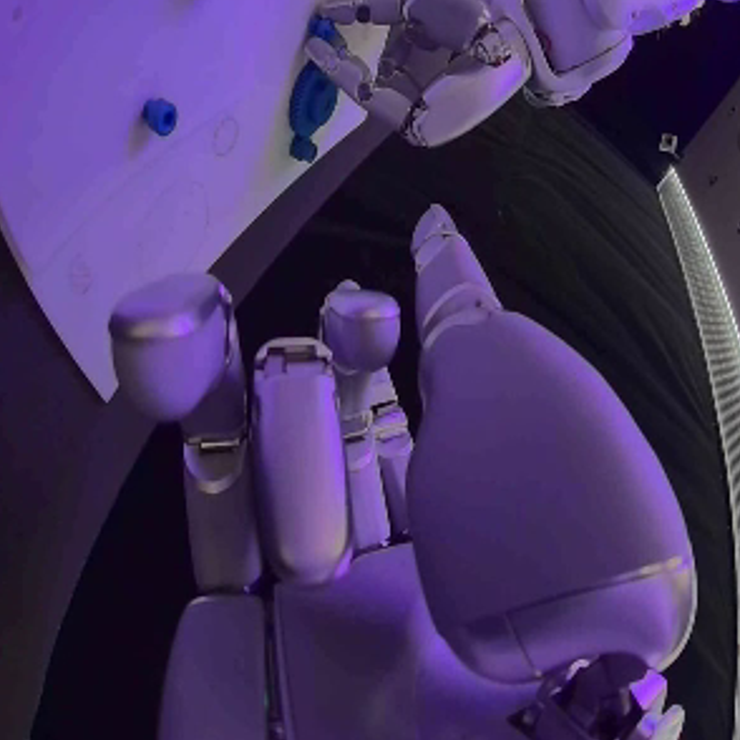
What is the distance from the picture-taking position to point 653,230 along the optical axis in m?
1.695

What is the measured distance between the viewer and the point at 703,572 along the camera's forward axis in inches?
28.99

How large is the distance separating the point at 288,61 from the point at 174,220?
0.125 m

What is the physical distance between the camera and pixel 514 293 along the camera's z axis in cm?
95.1

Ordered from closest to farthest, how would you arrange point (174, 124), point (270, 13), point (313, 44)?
1. point (174, 124)
2. point (270, 13)
3. point (313, 44)

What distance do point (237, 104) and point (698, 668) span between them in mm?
1531

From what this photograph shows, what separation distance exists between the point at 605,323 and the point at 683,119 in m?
2.379

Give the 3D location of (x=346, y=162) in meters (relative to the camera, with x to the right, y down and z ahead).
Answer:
(-0.041, -0.229, 0.441)

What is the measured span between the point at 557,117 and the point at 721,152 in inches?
60.85

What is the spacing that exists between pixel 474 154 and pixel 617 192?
1.297m

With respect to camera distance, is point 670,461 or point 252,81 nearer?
point 252,81

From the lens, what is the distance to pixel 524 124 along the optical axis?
1499 millimetres

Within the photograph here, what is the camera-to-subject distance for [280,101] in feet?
0.783

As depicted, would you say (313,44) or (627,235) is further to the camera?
(627,235)

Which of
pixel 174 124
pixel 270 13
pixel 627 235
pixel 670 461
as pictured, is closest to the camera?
pixel 174 124

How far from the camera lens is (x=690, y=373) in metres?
1.177

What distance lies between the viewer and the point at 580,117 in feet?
6.505

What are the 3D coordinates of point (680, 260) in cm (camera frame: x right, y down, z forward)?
(225.0, -63.4, 172.7)

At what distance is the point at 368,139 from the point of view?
0.472 m

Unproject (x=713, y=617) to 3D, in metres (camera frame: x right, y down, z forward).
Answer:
(1.167, 0.771, 0.677)

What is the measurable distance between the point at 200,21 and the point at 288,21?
81mm

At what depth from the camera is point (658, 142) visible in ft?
6.197

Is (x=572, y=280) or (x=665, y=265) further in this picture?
(x=665, y=265)
